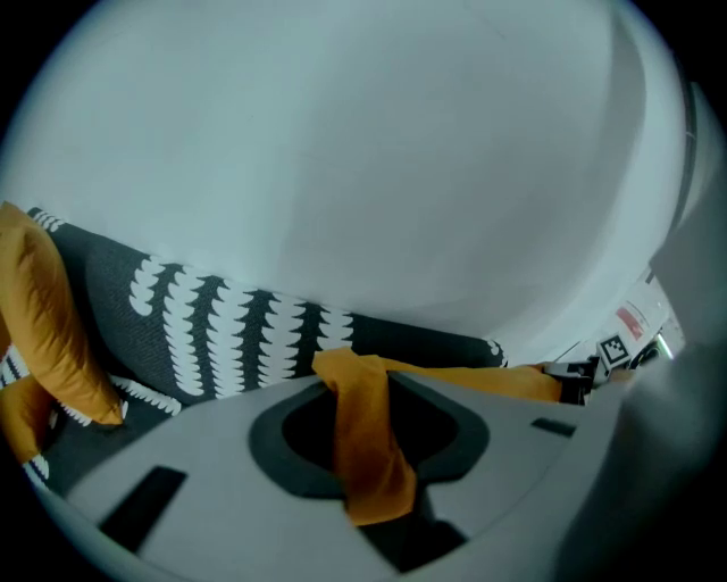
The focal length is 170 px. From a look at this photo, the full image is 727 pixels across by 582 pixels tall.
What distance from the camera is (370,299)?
0.234 metres

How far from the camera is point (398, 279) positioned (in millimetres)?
215

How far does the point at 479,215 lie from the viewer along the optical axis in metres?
0.164

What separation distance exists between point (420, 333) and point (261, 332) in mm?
241

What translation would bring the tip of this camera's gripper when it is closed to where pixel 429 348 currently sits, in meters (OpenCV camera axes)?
(0.105, 0.047, 0.167)

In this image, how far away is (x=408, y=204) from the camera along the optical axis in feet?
0.501

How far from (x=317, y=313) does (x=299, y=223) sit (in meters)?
0.113

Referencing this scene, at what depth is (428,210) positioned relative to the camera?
0.159m

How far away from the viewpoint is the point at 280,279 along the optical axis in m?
0.195

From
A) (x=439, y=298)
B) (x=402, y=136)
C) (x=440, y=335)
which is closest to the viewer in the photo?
(x=402, y=136)

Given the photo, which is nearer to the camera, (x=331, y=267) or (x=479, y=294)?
(x=331, y=267)

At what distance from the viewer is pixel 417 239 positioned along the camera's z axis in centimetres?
18.0

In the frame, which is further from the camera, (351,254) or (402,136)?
(351,254)

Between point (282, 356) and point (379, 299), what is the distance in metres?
0.145

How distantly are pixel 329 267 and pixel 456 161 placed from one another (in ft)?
0.557

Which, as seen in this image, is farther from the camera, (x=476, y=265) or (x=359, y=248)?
(x=476, y=265)

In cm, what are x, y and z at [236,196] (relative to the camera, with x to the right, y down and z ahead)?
(-11.9, -8.8, 12.6)

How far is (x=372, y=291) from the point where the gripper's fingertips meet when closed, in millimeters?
126

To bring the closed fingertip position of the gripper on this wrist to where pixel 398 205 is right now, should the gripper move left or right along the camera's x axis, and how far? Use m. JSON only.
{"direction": "right", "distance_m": 0.024}

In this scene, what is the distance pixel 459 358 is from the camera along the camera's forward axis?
301 mm

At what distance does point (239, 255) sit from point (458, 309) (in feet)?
1.083

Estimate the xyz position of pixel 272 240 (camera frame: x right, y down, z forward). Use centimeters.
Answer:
(-9.6, -5.2, 16.2)

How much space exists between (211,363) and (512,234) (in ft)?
1.404

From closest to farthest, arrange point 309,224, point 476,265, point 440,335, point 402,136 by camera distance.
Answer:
point 402,136 < point 309,224 < point 476,265 < point 440,335

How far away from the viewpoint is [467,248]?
19.2 centimetres

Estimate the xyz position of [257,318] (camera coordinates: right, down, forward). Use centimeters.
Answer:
(-12.3, 3.3, 17.7)

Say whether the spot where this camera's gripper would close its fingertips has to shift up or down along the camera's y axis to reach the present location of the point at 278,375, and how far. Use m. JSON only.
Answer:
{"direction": "down", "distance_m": 0.053}
